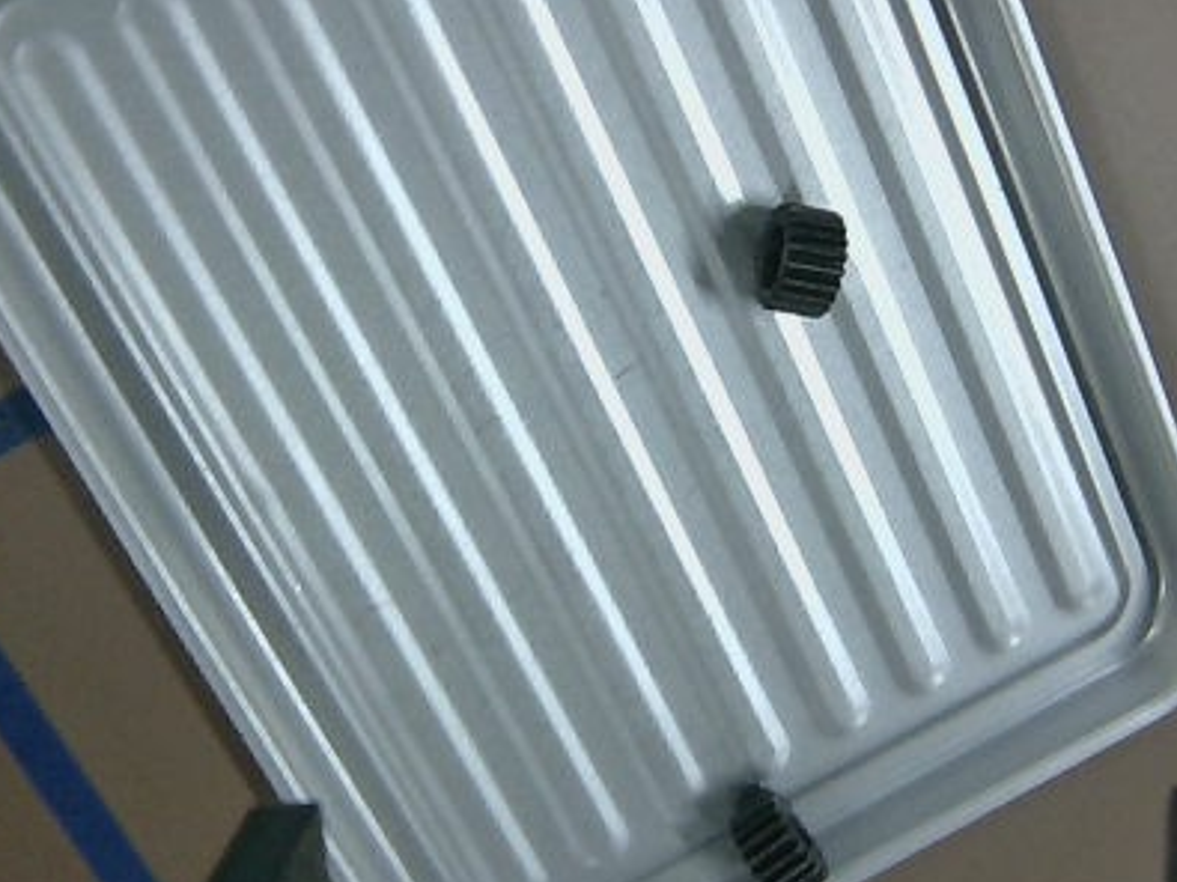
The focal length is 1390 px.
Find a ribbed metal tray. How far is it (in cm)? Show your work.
Location: (347, 105)
Edge pixels: (116, 529), (1046, 91)
Size in pixels = sqrt((1046 - 116)^2 + (529 - 91)^2) = 1028 px
Actual size ≈ 20.5 cm
Depth = focal length * actual size / size in pixels = 1390 * 20.5 / 1028 = 27.7 cm
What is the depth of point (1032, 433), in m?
0.307
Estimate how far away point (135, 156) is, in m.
0.261
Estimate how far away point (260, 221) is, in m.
0.268
